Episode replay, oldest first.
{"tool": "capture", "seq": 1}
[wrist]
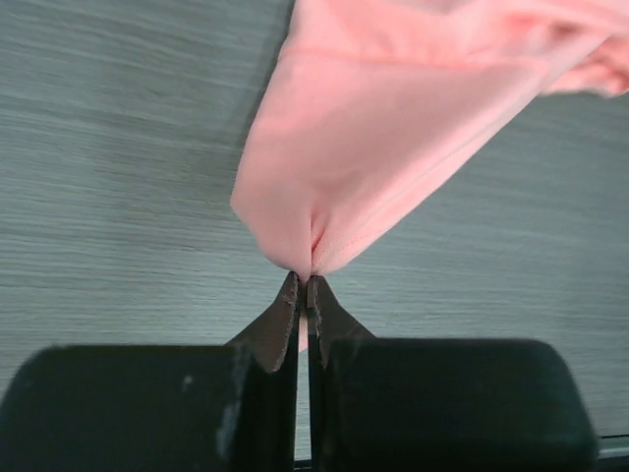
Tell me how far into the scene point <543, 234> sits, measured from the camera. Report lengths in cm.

~30.9 cm

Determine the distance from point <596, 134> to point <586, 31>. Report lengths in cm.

~8.2 cm

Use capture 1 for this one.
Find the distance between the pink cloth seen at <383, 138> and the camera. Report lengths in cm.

~24.4 cm

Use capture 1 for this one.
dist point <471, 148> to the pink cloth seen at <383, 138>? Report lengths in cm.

~7.0 cm

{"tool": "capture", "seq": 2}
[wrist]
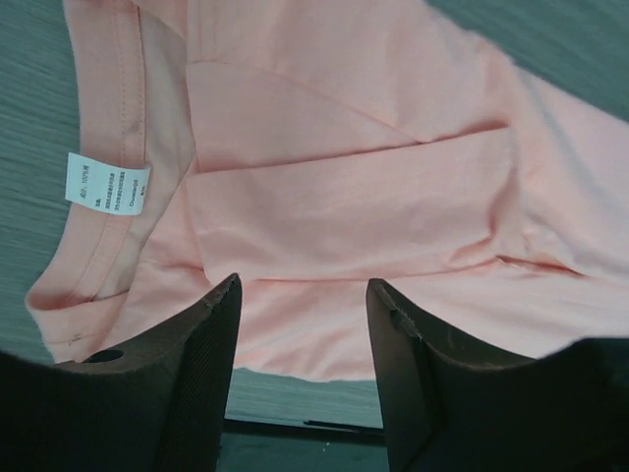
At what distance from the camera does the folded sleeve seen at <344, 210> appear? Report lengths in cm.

~22.9 cm

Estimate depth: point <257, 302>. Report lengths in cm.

~24.0 cm

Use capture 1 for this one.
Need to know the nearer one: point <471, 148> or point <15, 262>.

Point <15, 262>

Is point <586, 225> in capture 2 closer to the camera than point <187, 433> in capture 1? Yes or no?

No

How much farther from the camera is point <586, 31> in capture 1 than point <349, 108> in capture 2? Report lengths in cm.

5.2 cm

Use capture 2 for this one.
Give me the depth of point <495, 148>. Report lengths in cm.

~23.7 cm

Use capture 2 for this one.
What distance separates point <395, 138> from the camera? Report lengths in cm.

~21.9 cm

